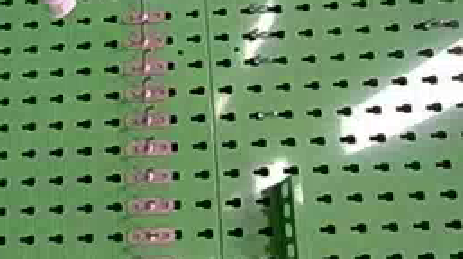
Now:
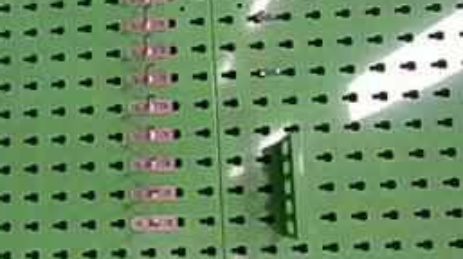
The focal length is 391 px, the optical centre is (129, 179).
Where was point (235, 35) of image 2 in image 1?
[233, 77]
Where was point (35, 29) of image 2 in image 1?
[34, 71]
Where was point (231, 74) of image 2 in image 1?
[230, 116]
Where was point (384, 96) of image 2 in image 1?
[382, 138]
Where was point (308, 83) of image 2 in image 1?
[306, 125]
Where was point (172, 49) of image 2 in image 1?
[170, 91]
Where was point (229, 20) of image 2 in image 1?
[227, 63]
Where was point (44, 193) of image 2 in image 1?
[40, 235]
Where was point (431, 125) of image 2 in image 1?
[430, 166]
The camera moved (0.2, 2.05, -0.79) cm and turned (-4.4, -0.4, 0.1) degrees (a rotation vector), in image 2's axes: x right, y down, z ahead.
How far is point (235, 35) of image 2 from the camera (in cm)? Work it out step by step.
In image 1: (233, 77)
Lens distortion: small
Without the rotation = (233, 77) rotated by (4.4, 0.4, -0.1) degrees = (238, 44)
Parallax in y = 44 - 35 = 9 px, too small to triangulate
Depth ≈ 67.5 cm
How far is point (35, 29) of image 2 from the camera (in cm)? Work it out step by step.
In image 1: (34, 71)
Lens distortion: small
Without the rotation = (34, 71) rotated by (4.4, 0.4, -0.1) degrees = (34, 38)
Parallax in y = 38 - 29 = 9 px, too small to triangulate
Depth ≈ 70.6 cm
